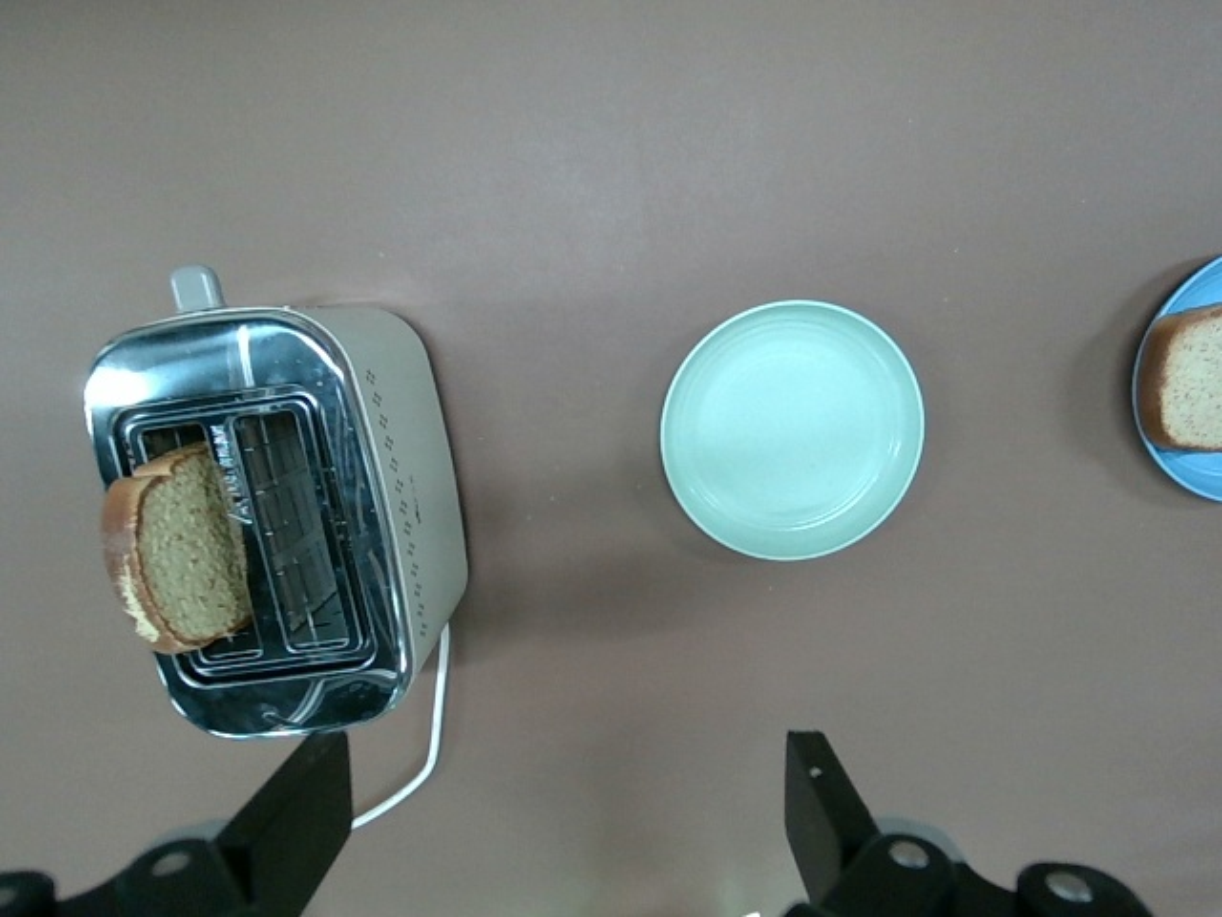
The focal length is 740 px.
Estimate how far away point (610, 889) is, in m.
0.67
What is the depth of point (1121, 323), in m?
0.56
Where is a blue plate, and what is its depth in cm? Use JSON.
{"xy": [1194, 469], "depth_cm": 56.7}
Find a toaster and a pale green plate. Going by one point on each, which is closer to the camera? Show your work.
Toaster: pixel (312, 405), depth: about 39.9 cm
Pale green plate: pixel (795, 411), depth: about 57.2 cm
Depths: 39.9 < 57.2
Closer to the camera: toaster
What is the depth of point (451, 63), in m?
0.53
